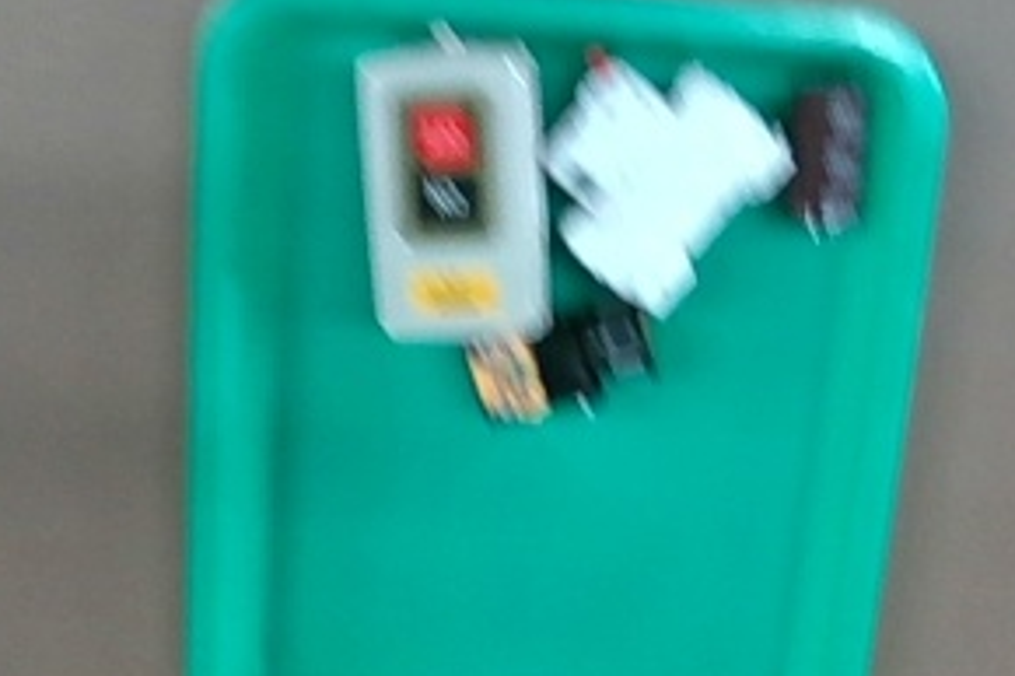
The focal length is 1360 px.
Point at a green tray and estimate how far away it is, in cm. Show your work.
Pixel: (568, 628)
Opposite edges: (193, 389), (901, 439)
Size in pixels = sqrt((901 - 193)^2 + (439 - 389)^2) = 710 px
Physical size: about 26.3 cm
Distance from the camera = focal length * physical size / size in pixels = 1360 * 26.3 / 710 = 50.4 cm
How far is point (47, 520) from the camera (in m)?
0.553
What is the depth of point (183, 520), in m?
0.549
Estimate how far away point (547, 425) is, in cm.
53.0
